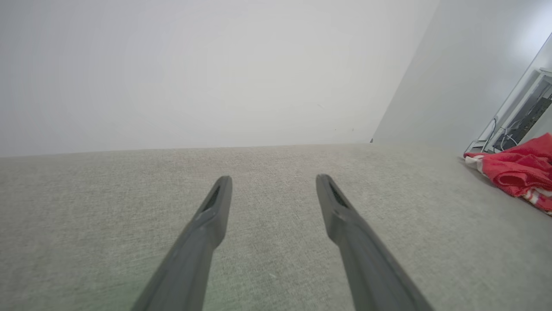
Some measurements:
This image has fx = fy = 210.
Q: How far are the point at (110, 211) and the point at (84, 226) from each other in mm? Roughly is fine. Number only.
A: 18
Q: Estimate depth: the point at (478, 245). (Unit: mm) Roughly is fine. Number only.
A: 182
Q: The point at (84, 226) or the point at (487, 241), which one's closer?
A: point at (84, 226)
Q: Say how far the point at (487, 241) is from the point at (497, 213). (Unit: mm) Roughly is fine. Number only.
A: 81
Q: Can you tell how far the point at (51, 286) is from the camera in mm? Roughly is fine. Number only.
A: 105
